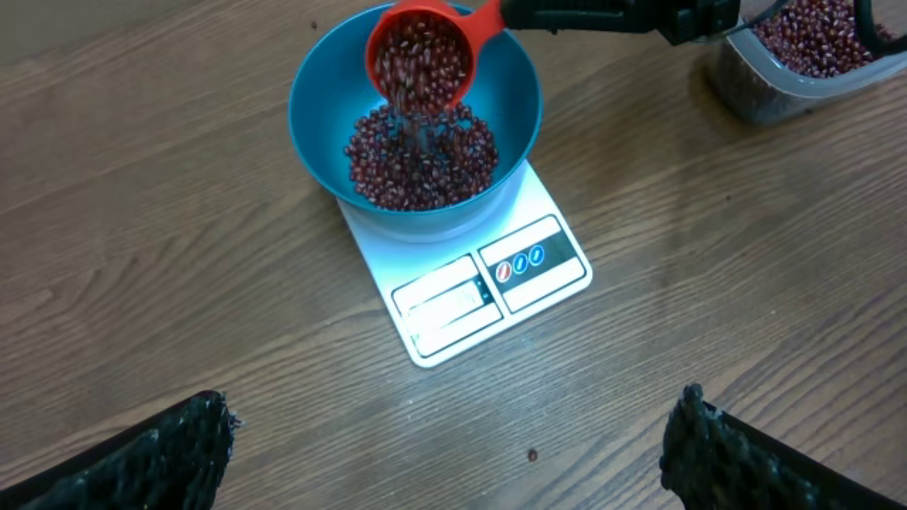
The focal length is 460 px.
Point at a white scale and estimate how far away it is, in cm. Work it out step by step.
Position in the image: (468, 278)
Edge pixels: (379, 287), (554, 204)
Size in the image = √((554 - 379)² + (287 - 204)²) = 194 px
Physical size ≈ 15.1 cm
Depth = focal length × physical size / size in the image = 460 × 15.1 / 194 = 35.8 cm
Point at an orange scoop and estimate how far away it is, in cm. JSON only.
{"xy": [479, 26], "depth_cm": 25.3}
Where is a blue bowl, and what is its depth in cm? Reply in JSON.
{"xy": [335, 97], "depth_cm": 34.5}
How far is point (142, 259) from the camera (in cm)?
37.9
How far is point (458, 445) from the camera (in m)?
0.328
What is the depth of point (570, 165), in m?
0.401
